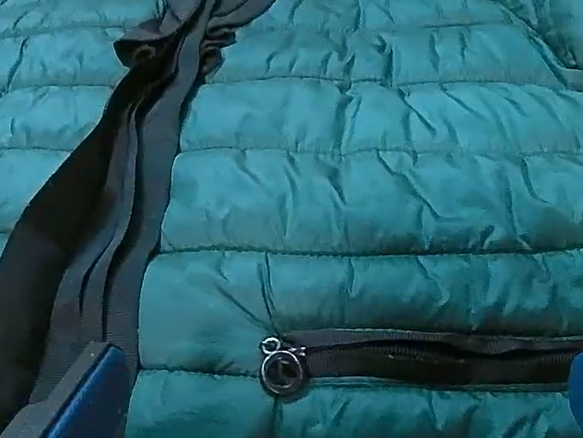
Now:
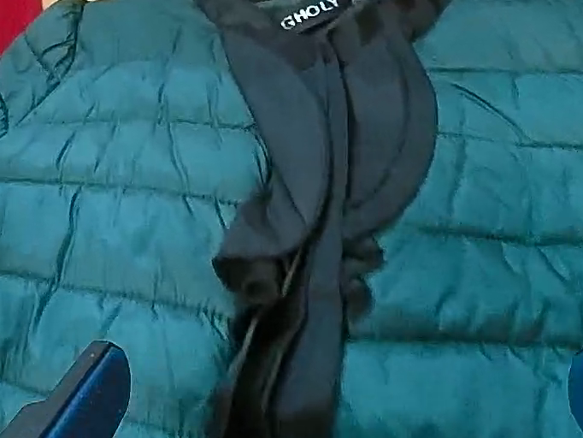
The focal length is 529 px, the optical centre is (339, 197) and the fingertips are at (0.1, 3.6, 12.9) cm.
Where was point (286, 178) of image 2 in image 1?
[175, 9]
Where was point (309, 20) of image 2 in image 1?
out of view
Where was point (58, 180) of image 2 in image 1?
[12, 35]
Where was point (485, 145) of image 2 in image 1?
out of view
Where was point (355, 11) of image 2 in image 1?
out of view
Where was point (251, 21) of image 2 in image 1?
out of view
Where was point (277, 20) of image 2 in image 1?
out of view
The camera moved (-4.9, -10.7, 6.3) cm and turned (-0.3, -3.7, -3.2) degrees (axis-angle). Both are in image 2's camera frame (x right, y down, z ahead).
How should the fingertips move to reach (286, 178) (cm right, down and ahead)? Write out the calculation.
Match in image 1: (175, 9)
Lens distortion: too large to triangulate
Depth by eye ≈ 22.0 cm
Right of the camera = (x - centre x) * depth / focal length = (286 - 339) * 22.0 / 529 = -2.2 cm
Down from the camera = (y - centre y) * depth / focal length = (178 - 197) * 22.0 / 529 = -0.8 cm
Offset = (right, down, depth) - fingertips = (-2.2, -0.8, 22.0) - (0.1, 3.6, 12.9) = (-2.3, -4.4, 9.1) cm
Between the fingers? no
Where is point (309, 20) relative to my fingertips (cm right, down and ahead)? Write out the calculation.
Match in image 1: out of view, so can't triangulate
Depth by eye ≈ 29.0 cm
Right of the camera ≈ -1.8 cm
Down from the camera ≈ -10.1 cm
Offset = (right, down, depth) - fingertips = (-1.8, -10.1, 29.0) - (0.1, 3.6, 12.9) = (-1.9, -13.7, 16.1) cm
Between the fingers? no
